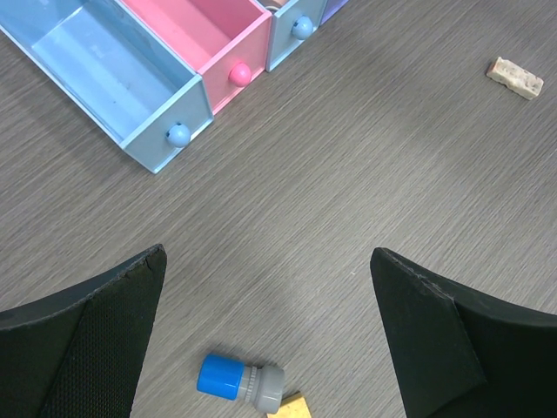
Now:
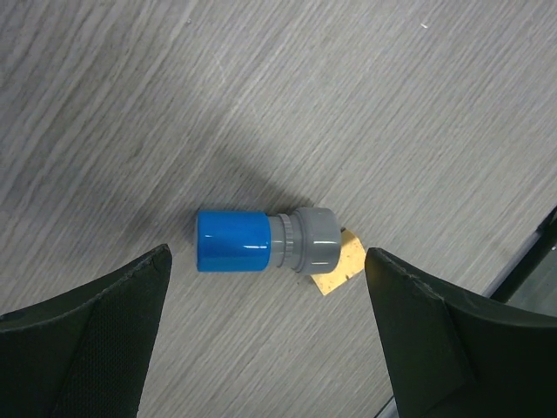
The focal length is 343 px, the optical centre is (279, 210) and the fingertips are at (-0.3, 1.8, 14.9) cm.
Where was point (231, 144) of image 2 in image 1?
[235, 320]
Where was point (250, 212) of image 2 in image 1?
[235, 360]
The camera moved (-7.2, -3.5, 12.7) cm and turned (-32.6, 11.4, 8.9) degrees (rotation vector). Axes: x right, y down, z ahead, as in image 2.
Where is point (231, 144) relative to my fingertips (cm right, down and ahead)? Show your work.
Same point in image 1: (235, 320)
Lens distortion: small
With the camera's turn undone = (235, 320) rotated by (32.6, -11.4, -8.9) degrees = (166, 131)
Disparity in x = 166 - 231 = -65 px
Pixels from centre = 166 - 279 = -113 px
Depth = (focal length * move right - pixels from centre * move ahead) / disparity = (343 * (-7.2) - (-113) * 12.7) / (-65) = (-2469.6 - (-1435.1)) / (-65) = -1034.5 / (-65) = 15.9 cm
Right of the camera = (x - centre x) * depth / focal length = (231 - 279) * 15.9 / 343 = -2.2 cm
Down from the camera = (y - centre y) * depth / focal length = (144 - 210) * 15.9 / 343 = -3.1 cm
Offset = (right, down, depth) - fingertips = (-2.2, -3.1, 15.9) - (-0.3, 1.8, 14.9) = (-1.9, -4.9, 1.0) cm
If I closed now, would that point be between the fingertips? no
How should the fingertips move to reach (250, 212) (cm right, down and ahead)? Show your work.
Same point in image 1: (235, 360)
Lens distortion: small
With the camera's turn undone = (235, 360) rotated by (32.6, -11.4, -8.9) degrees = (176, 168)
Disparity in x = 176 - 250 = -74 px
Pixels from centre = 176 - 279 = -103 px
Depth = (focal length * move right - pixels from centre * move ahead) / disparity = (343 * (-7.2) - (-103) * 12.7) / (-74) = (-2469.6 - (-1308.1)) / (-74) = -1161.5 / (-74) = 15.7 cm
Right of the camera = (x - centre x) * depth / focal length = (250 - 279) * 15.7 / 343 = -1.3 cm
Down from the camera = (y - centre y) * depth / focal length = (212 - 210) * 15.7 / 343 = 0.1 cm
Offset = (right, down, depth) - fingertips = (-1.3, 0.1, 15.7) - (-0.3, 1.8, 14.9) = (-1.0, -1.7, 0.8) cm
If I closed now, would that point be between the fingertips? no
